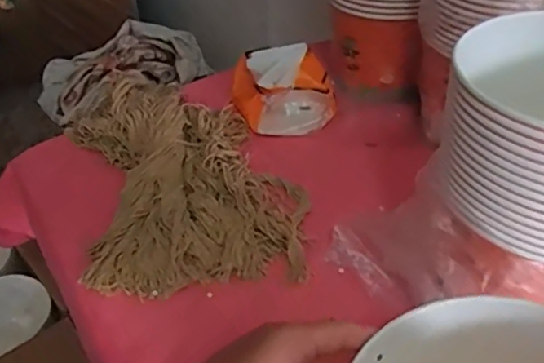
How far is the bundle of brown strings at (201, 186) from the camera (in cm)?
68.7
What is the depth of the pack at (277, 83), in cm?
78.8
